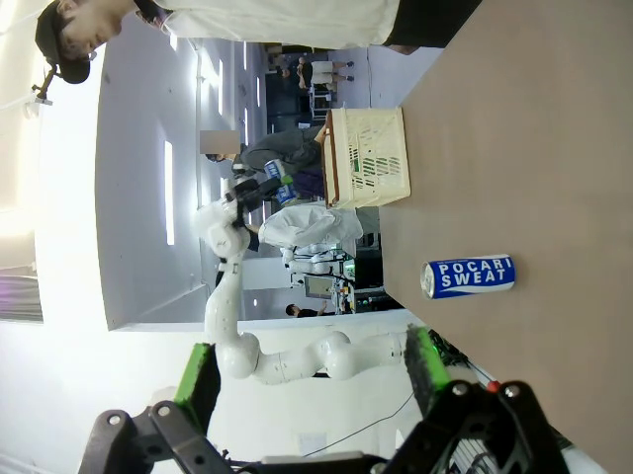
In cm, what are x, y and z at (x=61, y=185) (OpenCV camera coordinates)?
(-181.0, -41.9, 203.8)

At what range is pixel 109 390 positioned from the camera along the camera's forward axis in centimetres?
211.6

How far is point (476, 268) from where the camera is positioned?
1.487 feet

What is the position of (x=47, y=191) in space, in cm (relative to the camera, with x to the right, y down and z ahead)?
(-194.3, -38.3, 202.4)

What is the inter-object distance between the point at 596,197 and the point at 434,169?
481mm

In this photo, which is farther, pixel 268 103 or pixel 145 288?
pixel 268 103

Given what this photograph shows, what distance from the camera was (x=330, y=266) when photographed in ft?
11.89

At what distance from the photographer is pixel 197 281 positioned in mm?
3899

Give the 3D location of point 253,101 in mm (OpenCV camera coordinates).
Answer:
(-1178, -2688, 6225)

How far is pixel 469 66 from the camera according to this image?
0.51 metres

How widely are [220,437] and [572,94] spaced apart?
2.56 metres

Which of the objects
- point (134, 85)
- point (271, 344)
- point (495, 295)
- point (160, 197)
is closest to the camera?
point (495, 295)

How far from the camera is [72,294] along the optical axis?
2.10 m

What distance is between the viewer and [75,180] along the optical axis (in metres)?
2.05

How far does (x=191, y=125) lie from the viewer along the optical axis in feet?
12.74

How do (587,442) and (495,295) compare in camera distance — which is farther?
(495,295)

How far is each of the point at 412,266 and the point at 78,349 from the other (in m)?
2.43

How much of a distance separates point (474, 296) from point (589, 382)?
0.31m

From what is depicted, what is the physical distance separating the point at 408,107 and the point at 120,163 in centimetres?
236.1

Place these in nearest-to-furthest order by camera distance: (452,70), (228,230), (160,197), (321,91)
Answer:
(452,70), (228,230), (160,197), (321,91)

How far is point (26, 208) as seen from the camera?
2.25 metres

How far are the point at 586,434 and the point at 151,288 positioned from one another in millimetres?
3111

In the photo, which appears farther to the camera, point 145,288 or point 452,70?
point 145,288
